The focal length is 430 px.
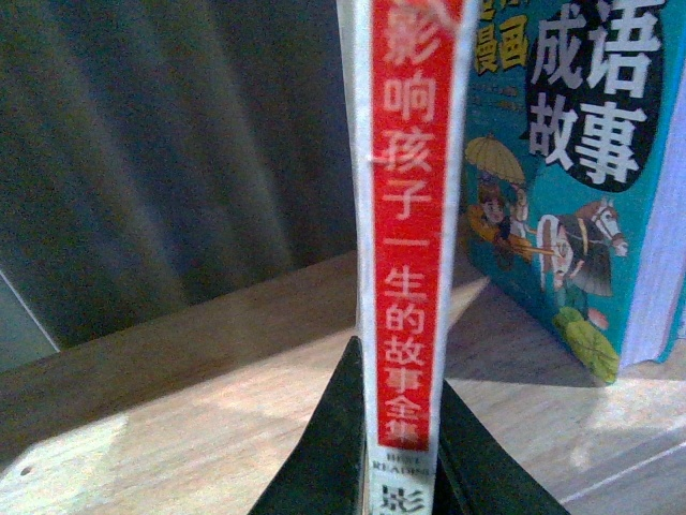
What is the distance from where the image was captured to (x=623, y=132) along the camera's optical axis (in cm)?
19.0

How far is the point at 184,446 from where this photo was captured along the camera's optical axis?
28.1 centimetres

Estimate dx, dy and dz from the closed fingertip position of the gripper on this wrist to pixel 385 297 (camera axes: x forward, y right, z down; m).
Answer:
(-0.044, -0.003, -0.017)

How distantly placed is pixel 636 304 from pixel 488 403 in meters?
0.096

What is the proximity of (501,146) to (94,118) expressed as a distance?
15.34 inches

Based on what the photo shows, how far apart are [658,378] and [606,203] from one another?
11.0cm

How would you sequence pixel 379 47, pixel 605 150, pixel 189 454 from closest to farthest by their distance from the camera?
pixel 379 47 < pixel 605 150 < pixel 189 454

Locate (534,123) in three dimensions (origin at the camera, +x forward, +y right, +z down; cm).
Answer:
(25.1, 11.3, -8.2)

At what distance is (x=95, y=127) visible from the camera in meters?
0.432

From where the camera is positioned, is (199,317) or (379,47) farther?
(199,317)

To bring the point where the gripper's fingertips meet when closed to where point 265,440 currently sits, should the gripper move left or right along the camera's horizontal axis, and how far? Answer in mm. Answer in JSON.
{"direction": "left", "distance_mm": 58}

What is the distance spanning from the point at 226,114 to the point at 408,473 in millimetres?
462

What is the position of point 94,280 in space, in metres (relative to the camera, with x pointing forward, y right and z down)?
(0.509, -0.297, 0.022)

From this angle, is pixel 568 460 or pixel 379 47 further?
pixel 568 460

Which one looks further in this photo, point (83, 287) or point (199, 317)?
point (83, 287)

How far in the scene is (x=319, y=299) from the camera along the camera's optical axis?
405mm

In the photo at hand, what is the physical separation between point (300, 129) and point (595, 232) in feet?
1.169

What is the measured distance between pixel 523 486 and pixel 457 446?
1.1 centimetres

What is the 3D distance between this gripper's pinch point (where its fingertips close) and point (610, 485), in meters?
0.176

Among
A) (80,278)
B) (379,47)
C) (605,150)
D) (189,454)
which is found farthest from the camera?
(80,278)

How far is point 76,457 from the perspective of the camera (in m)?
0.296

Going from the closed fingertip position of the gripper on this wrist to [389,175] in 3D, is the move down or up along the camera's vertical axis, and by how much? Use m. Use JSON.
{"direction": "up", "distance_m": 0.031}

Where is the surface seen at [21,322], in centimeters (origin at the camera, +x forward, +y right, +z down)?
(49.8, -37.7, 7.0)

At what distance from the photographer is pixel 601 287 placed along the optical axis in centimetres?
22.7

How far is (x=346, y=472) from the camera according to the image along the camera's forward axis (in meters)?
0.062

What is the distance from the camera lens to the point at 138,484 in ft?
0.861

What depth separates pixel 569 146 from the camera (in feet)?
0.745
